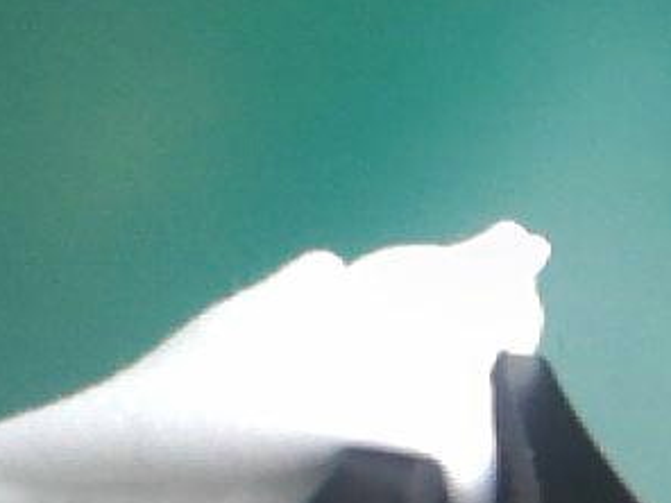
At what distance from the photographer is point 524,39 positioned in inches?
26.51

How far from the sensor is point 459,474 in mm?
103

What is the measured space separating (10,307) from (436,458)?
501 mm

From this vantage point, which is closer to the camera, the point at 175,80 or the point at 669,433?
the point at 669,433

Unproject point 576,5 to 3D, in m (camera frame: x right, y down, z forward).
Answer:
(0.153, -0.156, 0.690)

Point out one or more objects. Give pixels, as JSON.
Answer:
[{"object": "T-shirt", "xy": [350, 350]}]

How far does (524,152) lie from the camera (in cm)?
62.6

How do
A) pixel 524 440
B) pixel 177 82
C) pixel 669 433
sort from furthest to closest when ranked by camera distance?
pixel 177 82
pixel 669 433
pixel 524 440

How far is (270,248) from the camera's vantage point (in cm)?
58.9

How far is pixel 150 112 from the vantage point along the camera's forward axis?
2.093 feet

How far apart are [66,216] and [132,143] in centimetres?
5.5

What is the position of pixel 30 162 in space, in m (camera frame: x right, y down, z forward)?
(-0.161, -0.049, 0.618)

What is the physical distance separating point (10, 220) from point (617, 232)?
317 millimetres

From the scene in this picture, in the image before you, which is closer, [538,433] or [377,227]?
[538,433]

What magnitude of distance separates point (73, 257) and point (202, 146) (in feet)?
0.303

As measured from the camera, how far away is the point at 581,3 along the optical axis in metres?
0.691

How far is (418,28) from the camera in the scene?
677mm

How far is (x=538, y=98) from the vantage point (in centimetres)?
64.8
